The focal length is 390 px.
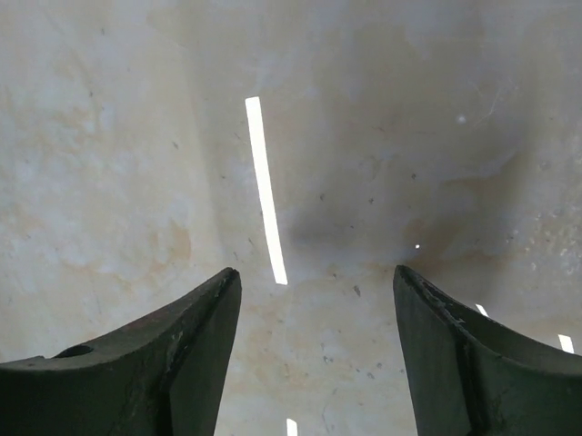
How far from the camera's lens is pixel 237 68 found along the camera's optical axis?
0.15m

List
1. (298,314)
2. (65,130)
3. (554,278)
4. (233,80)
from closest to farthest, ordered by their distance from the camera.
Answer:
(554,278), (233,80), (298,314), (65,130)

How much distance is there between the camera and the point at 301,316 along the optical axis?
17.5cm

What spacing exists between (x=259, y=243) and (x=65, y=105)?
115 millimetres

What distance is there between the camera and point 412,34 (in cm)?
11.9

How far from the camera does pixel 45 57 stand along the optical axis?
19.0 cm

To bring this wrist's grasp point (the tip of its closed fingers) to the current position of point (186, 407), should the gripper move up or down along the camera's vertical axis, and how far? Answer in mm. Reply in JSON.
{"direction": "down", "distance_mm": 23}

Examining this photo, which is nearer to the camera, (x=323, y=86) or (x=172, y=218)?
(x=323, y=86)

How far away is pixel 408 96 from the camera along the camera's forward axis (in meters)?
0.13

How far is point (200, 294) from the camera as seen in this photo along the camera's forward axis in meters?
0.11

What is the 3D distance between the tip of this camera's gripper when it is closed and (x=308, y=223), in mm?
22

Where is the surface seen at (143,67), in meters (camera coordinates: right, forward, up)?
(-0.060, 0.168, 0.062)

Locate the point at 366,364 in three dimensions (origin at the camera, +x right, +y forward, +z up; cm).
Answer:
(3.3, 16.9, -6.4)

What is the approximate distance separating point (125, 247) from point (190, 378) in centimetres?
13.3

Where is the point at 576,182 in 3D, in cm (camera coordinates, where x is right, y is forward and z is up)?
(8.7, 11.2, 1.1)

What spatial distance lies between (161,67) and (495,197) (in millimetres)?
137

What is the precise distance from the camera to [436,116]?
0.407 feet

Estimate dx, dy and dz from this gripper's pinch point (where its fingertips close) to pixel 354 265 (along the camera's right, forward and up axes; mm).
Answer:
(15, 7, 3)

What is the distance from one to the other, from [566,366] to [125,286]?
21.0cm

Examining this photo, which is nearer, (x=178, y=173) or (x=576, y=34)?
(x=576, y=34)

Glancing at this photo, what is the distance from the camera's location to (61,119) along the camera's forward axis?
0.20 metres

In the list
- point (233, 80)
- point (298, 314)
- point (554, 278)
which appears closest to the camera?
point (554, 278)

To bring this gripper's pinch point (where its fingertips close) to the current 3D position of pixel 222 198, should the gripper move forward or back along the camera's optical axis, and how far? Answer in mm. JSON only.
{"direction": "forward", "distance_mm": 24}

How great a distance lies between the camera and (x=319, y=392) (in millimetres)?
186

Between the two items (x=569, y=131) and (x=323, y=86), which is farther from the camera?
(x=323, y=86)

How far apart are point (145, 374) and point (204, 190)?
0.11 m
